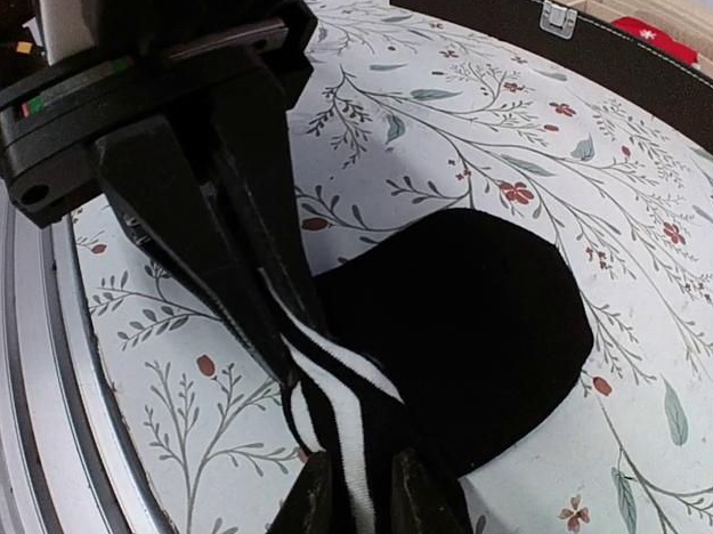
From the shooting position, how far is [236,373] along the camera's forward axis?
0.122 m

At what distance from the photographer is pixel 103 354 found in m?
0.125

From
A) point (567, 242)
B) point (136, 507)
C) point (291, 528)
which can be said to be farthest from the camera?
point (567, 242)

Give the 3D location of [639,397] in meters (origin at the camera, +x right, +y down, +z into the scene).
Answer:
(0.100, 0.046, 0.107)

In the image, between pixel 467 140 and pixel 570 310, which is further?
pixel 467 140

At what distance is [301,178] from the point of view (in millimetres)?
174

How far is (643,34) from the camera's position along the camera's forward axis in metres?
0.191

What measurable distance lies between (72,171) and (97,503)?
4.14 inches

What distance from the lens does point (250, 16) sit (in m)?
0.090

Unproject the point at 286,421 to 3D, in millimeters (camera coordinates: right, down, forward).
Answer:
(-20, 45, 105)

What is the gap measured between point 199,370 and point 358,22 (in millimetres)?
305

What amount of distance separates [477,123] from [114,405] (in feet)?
0.703

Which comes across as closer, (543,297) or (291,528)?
(291,528)

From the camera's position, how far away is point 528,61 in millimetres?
246

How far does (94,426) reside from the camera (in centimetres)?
10.9

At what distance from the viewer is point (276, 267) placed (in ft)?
0.317

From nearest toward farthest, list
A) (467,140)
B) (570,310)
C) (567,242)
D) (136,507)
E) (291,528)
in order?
1. (291,528)
2. (136,507)
3. (570,310)
4. (567,242)
5. (467,140)

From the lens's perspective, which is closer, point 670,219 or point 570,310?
point 570,310

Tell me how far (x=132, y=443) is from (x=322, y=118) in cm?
17.9

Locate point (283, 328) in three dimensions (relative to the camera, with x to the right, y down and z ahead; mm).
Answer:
(-19, 16, 101)

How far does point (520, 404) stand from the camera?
10.7 centimetres

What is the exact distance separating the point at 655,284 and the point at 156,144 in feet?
0.607
